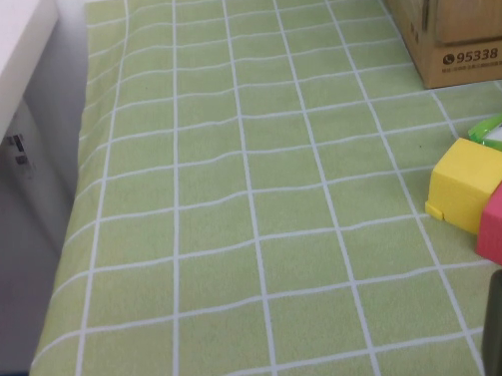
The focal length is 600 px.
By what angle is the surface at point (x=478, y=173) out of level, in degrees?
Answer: 1
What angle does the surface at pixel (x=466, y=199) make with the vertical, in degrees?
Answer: 0
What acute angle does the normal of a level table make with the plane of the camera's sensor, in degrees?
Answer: 43
